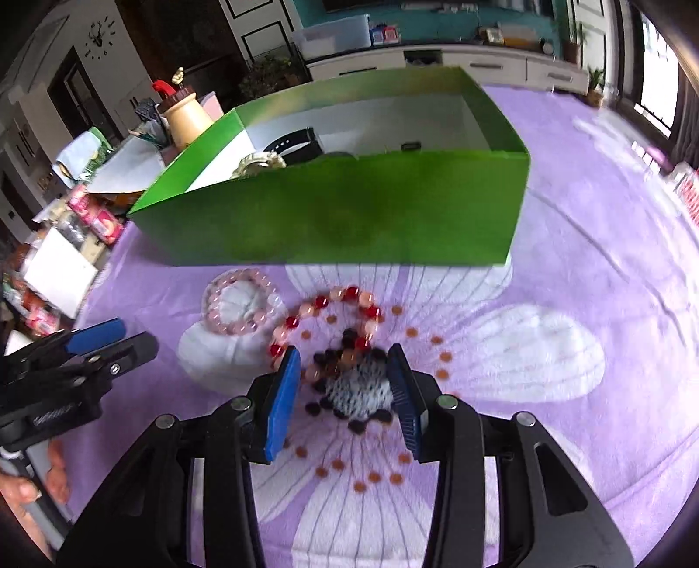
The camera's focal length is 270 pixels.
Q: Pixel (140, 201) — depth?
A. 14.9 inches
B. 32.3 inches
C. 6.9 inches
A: C
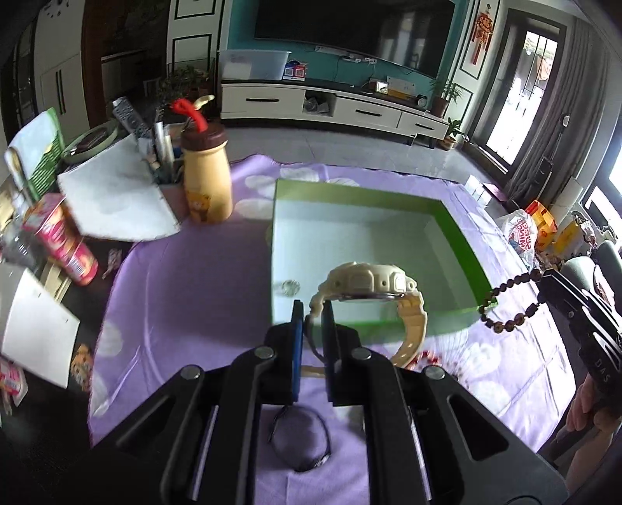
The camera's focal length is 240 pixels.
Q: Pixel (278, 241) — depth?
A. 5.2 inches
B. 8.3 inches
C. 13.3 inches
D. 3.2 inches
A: C
